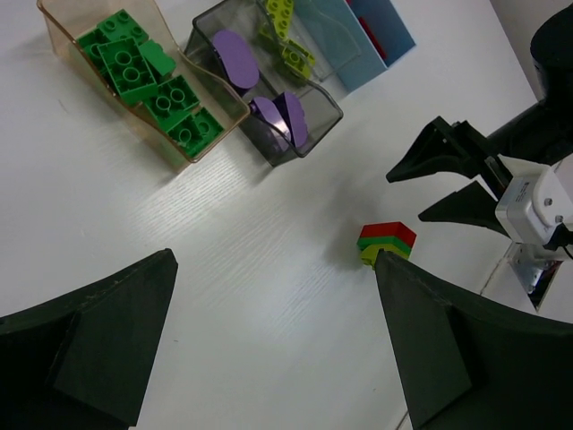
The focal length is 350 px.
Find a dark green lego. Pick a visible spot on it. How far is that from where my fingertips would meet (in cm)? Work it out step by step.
Where the fingertips would meet: pixel (273, 259), depth ≈ 14.9 cm
Dark green lego: pixel (132, 78), depth ≈ 30.4 cm
Ahead = object depth − fingertip depth = 30.4 − 14.9 = 15.5 cm
Right of the fingertips ≈ -13.1 cm
Down from the fingertips ≈ -13.8 cm
Straight-line distance = √(ahead² + right² + down²) = √(15.5² + (-13.1)² + (-13.8)²) = 24.5 cm
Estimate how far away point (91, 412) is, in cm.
8.8
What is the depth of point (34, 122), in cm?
29.7
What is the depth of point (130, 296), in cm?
10.9
